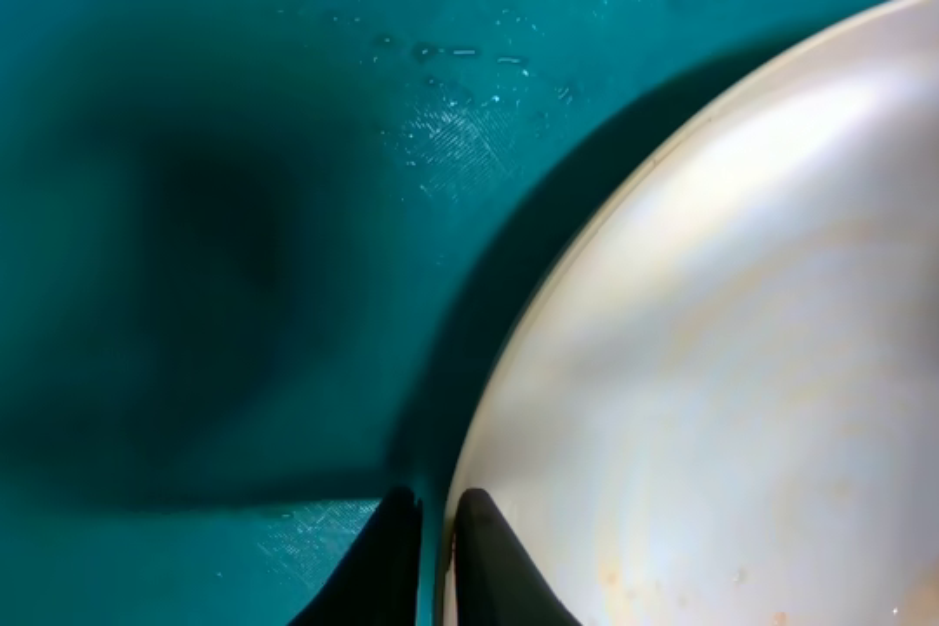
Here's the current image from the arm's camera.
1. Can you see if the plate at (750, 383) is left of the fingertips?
No
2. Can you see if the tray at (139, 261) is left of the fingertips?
Yes
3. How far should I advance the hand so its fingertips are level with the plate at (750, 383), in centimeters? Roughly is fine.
2 centimeters
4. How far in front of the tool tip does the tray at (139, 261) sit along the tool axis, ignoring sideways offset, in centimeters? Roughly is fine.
1 centimeter
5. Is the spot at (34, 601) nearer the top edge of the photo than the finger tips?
No
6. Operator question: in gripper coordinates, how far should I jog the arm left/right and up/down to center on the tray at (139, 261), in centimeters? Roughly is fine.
4 centimeters to the left and 4 centimeters up
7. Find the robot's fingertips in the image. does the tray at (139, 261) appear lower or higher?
Higher
